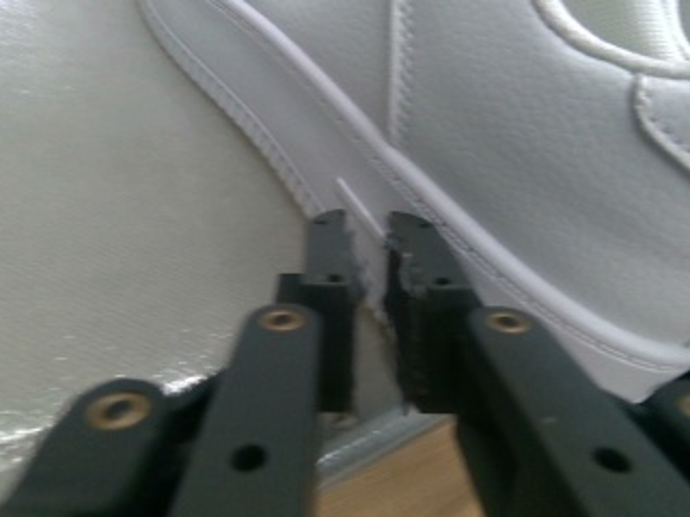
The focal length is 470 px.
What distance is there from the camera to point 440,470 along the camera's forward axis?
342mm

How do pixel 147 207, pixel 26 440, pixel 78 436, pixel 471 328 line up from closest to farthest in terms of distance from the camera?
pixel 78 436 → pixel 471 328 → pixel 26 440 → pixel 147 207

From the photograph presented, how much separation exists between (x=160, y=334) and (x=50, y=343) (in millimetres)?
61

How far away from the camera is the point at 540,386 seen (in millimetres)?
63

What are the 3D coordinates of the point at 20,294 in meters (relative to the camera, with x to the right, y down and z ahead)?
(-0.190, 0.021, 0.269)

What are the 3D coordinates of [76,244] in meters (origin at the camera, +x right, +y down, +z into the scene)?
(-0.177, -0.009, 0.304)

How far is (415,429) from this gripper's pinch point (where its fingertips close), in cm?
26.9

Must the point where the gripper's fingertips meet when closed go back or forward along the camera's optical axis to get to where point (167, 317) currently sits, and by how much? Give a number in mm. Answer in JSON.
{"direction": "forward", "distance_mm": 193}

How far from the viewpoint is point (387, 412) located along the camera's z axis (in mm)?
347

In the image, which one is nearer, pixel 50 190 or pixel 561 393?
pixel 561 393

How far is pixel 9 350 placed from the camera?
250 millimetres

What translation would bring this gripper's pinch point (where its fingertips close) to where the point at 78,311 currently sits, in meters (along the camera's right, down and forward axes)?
(-0.169, 0.024, 0.166)

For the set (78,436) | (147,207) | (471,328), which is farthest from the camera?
(147,207)

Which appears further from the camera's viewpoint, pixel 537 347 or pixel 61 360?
pixel 61 360

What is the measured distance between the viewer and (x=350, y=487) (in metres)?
0.30

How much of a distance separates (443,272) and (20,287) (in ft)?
0.91

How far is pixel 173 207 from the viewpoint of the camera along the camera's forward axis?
361mm

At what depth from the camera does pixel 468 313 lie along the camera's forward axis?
8.1 centimetres

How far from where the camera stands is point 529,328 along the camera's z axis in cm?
7.6

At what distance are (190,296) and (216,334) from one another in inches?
1.32

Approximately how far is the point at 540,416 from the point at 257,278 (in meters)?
0.32

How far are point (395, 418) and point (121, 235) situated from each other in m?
0.24

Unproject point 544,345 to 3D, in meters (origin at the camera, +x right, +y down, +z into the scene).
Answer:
(0.030, 0.013, 0.071)

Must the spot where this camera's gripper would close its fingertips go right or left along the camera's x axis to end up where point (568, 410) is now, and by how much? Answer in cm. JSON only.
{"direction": "right", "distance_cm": 2.0}

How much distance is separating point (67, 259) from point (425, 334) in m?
0.28

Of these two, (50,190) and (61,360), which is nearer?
(61,360)

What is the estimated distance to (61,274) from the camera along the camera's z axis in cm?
28.8
